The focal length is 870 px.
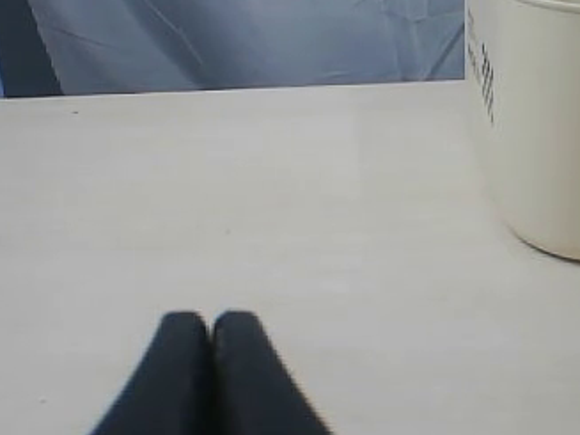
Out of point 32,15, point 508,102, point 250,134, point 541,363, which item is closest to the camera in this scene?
point 541,363

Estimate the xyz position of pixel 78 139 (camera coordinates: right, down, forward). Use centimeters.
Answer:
(-15.6, -5.7, 63.1)

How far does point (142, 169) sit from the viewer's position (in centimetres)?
58.8

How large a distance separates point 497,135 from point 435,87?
207 mm

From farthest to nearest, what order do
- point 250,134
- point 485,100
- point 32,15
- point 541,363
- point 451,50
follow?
point 32,15 > point 451,50 > point 250,134 > point 485,100 > point 541,363

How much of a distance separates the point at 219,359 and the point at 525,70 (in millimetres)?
362

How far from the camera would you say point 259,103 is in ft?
2.20

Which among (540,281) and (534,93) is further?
(540,281)

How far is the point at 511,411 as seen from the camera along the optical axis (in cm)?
39.3

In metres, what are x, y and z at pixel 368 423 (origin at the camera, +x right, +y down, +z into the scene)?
(0.032, 0.087, 0.389)

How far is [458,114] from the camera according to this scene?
2.092 ft

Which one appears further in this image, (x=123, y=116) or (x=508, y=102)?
(x=123, y=116)

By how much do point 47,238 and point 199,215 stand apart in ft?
0.31

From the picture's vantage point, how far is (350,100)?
0.67 metres

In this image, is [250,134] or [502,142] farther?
[250,134]

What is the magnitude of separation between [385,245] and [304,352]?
0.328ft

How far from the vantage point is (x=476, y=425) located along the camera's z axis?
38.7cm

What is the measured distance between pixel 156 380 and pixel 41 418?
322 millimetres

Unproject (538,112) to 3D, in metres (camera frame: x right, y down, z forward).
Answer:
(0.120, -0.051, 0.437)

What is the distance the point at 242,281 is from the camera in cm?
47.6

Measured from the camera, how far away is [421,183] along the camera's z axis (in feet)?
1.83

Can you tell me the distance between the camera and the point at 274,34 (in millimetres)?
846

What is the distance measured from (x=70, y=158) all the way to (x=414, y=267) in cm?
26.1
